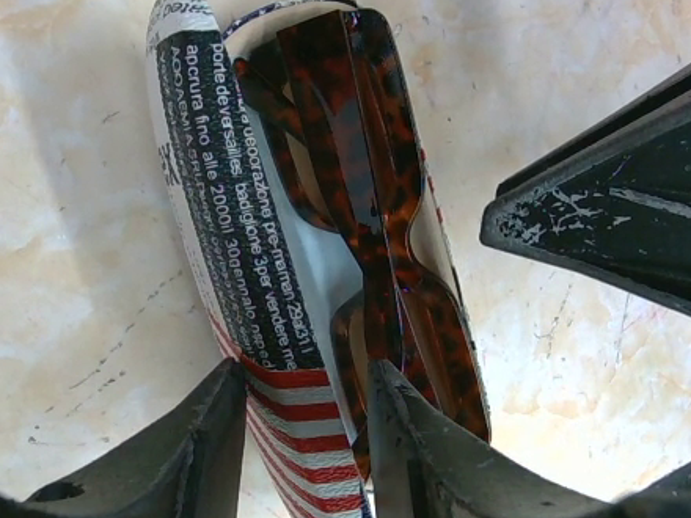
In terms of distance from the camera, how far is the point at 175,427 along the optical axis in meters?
0.098

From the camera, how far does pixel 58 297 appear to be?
6.91 inches

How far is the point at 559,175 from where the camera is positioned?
161mm

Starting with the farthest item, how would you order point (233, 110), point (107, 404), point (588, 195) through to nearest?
1. point (107, 404)
2. point (588, 195)
3. point (233, 110)

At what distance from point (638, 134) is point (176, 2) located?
0.361 feet

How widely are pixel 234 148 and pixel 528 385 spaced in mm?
176

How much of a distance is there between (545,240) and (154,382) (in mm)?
124

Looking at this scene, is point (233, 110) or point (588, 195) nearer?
point (233, 110)

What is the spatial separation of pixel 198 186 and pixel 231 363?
1.61 inches

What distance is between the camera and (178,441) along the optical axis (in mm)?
91

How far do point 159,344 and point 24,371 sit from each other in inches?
1.57

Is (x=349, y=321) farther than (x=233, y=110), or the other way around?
(x=349, y=321)

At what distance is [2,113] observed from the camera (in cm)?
16.8

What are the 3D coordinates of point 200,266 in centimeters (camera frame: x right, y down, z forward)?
(-3.4, 0.2, 14.0)

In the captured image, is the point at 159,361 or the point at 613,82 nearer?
the point at 159,361

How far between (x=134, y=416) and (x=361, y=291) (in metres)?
0.082

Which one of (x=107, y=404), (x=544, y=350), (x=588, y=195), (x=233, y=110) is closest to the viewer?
(x=233, y=110)

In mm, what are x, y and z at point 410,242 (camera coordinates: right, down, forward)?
(19, -5, 184)

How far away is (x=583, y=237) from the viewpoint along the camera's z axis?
0.539 ft

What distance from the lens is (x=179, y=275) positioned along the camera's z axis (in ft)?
0.628

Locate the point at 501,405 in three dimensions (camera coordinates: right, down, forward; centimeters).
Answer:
(6.3, 6.0, 25.0)

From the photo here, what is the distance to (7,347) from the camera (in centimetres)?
17.0

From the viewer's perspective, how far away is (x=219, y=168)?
130 millimetres
